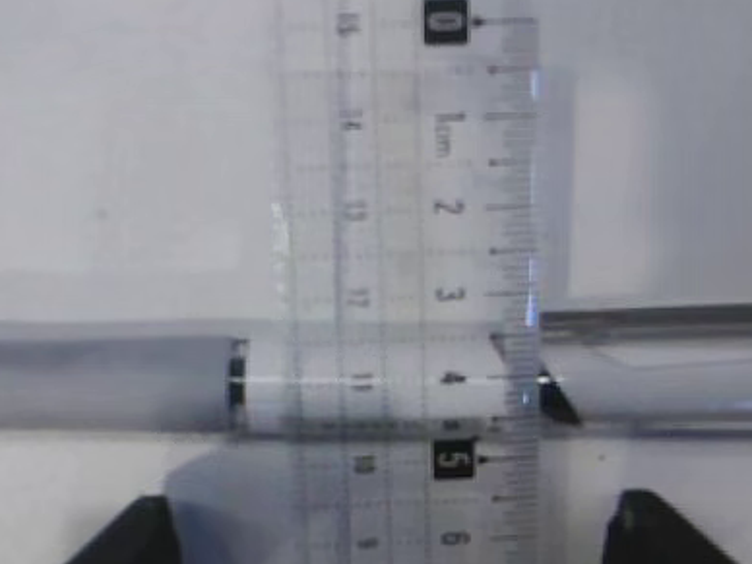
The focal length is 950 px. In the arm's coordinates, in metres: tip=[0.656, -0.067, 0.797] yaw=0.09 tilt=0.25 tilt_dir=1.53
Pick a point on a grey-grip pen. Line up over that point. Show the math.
Grey-grip pen: at (64, 380)
Where the gripper would land: (387, 520)
Error right in the picture: about -0.037 m
Error up in the picture: about 0.019 m
Picture right, in the arm's axes = (cos(yaw), sin(yaw)) = (cos(0.09), sin(0.09)) = (0.996, 0.090)
Picture up, in the arm's axes = (-sin(yaw), cos(yaw)) = (-0.090, 0.996)
Move = error right * picture right + error up * picture up = -0.037 * (0.996, 0.090) + 0.019 * (-0.090, 0.996) = (-0.039, 0.016) m
New position = tip + move = (0.656, -0.067) + (-0.039, 0.016) = (0.617, -0.051) m
Length of the move = sqrt((-0.039)^2 + 0.016^2) = 0.042 m
Lined up to begin with (within 0.02 m)? 0.042 >= 0.02, so no
